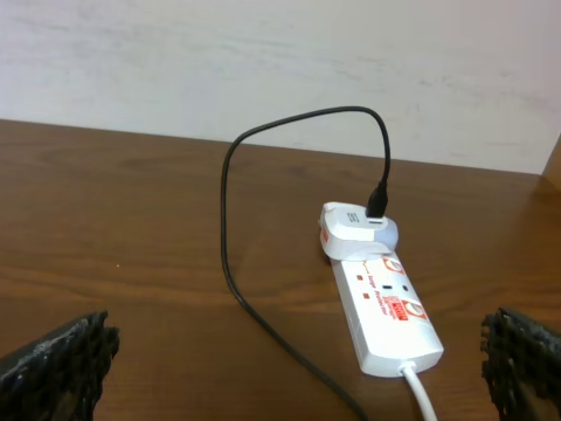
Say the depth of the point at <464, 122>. 61.9 cm
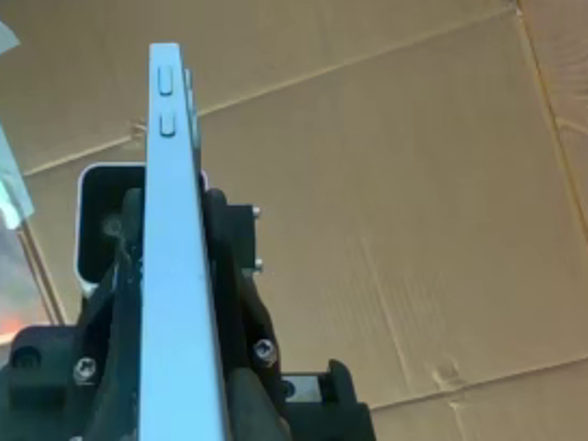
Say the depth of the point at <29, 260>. 81.8 cm
